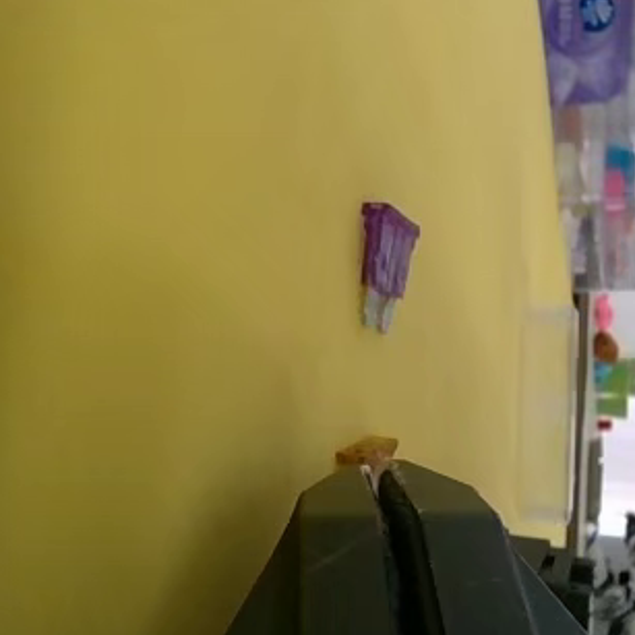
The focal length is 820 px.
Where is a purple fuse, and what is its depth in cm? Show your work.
Pixel: (385, 259)
Edge pixels: (387, 330), (391, 206)
Size in the image = √((391 - 387)² + (330 - 206)²) = 124 px
Actual size ≈ 2.2 cm
Distance = focal length × actual size / size in the image = 820 × 2.2 / 124 = 14.5 cm
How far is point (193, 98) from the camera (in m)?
0.09
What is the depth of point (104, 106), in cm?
7.4
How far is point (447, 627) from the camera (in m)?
0.06
